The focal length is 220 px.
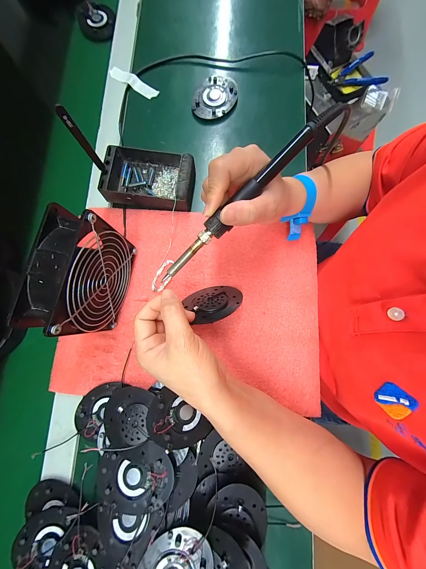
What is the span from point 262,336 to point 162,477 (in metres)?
0.193

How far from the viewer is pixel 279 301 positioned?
0.296 metres

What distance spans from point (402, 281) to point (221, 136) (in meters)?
0.320

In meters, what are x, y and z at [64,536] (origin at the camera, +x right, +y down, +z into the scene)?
(-0.164, 0.278, 0.239)

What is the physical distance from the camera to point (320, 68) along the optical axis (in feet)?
1.592

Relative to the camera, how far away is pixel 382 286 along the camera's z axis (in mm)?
205

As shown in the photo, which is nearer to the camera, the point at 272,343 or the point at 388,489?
the point at 388,489

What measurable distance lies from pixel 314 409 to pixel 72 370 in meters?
0.315

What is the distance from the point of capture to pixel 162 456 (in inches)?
9.62

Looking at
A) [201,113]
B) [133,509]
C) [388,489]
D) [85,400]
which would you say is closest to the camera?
[388,489]

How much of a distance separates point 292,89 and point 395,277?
1.190ft

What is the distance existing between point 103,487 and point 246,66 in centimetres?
64.0

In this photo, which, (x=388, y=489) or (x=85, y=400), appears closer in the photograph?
(x=388, y=489)

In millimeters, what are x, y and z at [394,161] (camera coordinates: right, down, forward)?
(209, -141, 249)

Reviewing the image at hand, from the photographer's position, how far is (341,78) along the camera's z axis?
47.1cm

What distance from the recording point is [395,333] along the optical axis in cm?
18.7

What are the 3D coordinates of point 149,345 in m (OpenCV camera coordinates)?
(-0.057, 0.055, 0.197)

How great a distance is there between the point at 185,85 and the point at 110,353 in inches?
17.31

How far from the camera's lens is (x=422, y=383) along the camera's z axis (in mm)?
162

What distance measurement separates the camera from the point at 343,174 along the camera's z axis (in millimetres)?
278

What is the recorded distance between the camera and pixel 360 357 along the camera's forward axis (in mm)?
210

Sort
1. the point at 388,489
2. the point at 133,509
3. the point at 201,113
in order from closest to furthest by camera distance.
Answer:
the point at 388,489
the point at 133,509
the point at 201,113

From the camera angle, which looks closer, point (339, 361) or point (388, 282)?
point (388, 282)
